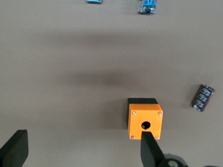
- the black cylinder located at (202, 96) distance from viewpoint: 0.464 metres.
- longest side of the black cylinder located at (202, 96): 0.066 metres.
